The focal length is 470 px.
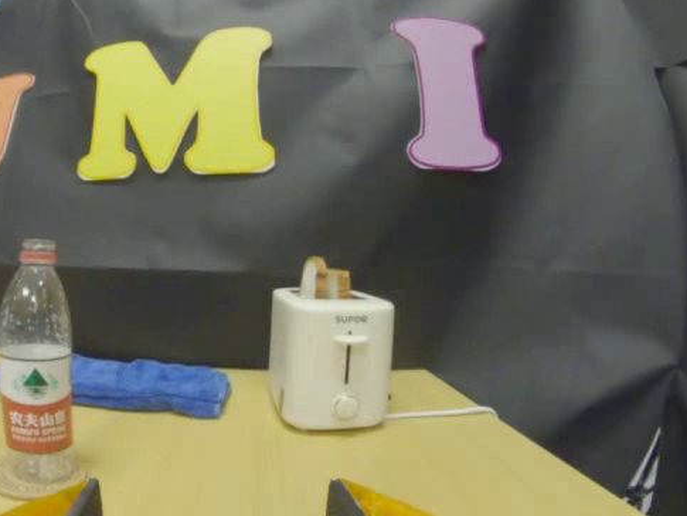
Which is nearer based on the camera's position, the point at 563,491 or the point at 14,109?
the point at 563,491

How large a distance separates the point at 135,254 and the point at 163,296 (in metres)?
0.091

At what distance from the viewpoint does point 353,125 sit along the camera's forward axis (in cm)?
69.2

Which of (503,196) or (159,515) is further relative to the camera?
(503,196)

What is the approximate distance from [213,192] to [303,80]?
262 mm

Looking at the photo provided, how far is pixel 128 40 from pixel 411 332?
798 millimetres

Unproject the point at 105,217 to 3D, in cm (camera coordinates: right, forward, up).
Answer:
(-38.7, 67.4, 8.2)

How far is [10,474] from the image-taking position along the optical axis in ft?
0.893

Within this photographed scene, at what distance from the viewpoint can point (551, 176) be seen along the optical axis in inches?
26.83

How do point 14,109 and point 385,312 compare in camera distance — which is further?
point 14,109

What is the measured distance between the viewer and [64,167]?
0.683 m

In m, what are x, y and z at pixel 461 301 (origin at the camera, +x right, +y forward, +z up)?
(0.192, 0.716, -0.074)

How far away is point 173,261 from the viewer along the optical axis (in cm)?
67.2

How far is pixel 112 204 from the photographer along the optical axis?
0.676 meters

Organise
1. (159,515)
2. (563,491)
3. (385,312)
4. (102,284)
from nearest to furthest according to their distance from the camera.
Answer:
(159,515), (563,491), (385,312), (102,284)

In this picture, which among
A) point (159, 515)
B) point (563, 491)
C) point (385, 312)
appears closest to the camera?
point (159, 515)

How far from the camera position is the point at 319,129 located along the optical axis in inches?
27.26

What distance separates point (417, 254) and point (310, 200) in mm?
188

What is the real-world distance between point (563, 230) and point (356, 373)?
0.442 meters

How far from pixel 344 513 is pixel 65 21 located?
1081 mm

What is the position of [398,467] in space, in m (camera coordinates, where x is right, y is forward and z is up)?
(0.067, 0.412, -0.231)

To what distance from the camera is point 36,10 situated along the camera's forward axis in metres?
0.738

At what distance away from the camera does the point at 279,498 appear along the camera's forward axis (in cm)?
33.0
